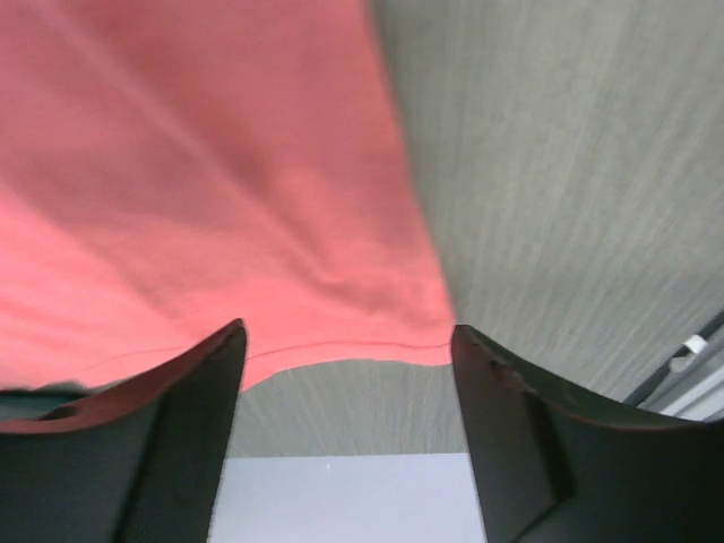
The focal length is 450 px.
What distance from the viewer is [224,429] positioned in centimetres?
12.2

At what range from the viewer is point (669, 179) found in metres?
0.15

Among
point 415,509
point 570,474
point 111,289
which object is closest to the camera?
point 570,474

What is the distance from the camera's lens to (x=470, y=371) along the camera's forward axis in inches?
4.97

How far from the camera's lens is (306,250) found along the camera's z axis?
17.3cm

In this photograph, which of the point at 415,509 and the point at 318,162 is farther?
the point at 415,509

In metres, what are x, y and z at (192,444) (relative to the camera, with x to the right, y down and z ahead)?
(-0.038, 0.038, 0.098)

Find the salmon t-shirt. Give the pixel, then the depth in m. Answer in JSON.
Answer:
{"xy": [204, 192], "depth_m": 0.153}

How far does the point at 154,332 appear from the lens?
0.23 meters

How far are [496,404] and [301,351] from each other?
0.479 feet

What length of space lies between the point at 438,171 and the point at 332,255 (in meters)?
0.05

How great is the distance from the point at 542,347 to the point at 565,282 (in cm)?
6.5

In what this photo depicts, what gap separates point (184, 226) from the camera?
0.549ft

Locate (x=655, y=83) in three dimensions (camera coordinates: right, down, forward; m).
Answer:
(0.083, -0.054, 0.125)

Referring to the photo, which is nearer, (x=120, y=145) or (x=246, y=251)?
(x=120, y=145)

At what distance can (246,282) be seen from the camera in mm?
193

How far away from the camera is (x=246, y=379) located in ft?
0.84

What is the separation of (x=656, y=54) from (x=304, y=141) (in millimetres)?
100
